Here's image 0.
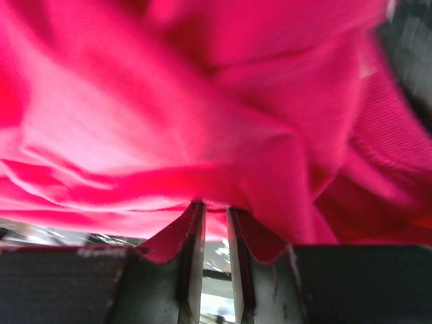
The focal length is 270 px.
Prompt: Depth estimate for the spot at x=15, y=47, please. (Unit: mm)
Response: It's 101 millimeters away.

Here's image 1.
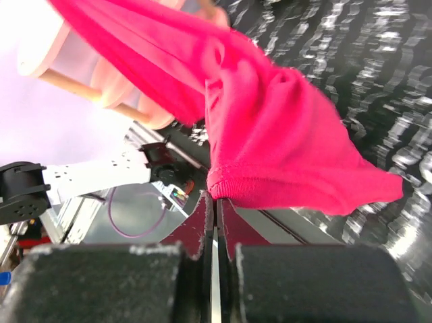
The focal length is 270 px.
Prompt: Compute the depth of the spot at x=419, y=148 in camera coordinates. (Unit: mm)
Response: Around 439 millimeters.

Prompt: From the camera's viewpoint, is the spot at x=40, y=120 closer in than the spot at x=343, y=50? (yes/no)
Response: No.

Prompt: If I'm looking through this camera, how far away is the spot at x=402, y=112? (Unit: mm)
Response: It's roughly 463 millimeters from the lens.

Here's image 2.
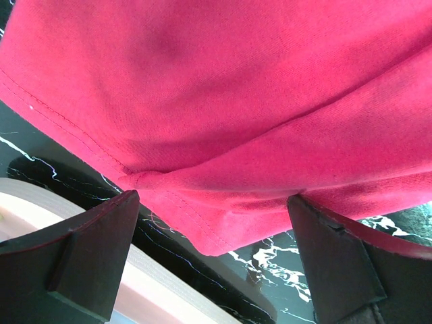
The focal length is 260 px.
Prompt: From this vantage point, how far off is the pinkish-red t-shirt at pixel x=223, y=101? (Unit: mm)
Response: The pinkish-red t-shirt at pixel x=223, y=101 sits about 116 millimeters away.

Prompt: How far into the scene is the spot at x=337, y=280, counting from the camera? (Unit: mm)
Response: About 93 millimeters from the camera.

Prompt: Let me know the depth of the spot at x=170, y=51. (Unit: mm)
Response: I'd say 111 millimeters.

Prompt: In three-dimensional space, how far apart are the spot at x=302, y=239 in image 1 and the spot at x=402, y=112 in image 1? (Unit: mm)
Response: Somewhere around 293 millimeters.

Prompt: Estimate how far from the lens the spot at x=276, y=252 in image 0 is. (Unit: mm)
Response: About 70 millimeters from the camera.

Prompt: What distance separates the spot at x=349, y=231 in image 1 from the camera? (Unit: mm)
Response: 470 millimeters from the camera.

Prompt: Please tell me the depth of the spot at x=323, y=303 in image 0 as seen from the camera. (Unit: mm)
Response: It's roughly 29 millimeters from the lens.

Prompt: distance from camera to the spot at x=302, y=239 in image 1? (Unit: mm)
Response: Around 513 millimeters.

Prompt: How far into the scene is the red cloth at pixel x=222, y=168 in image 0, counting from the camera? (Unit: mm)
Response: The red cloth at pixel x=222, y=168 in image 0 sits about 123 millimeters away.

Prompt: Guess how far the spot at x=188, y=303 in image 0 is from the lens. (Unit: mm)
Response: It's about 63 millimeters away.

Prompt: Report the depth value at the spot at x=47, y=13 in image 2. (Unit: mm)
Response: 109 millimeters or so.

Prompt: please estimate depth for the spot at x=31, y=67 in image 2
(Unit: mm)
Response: Somewhere near 121 millimeters.

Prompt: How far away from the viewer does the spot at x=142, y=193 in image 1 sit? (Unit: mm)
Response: Roughly 783 millimeters from the viewpoint.

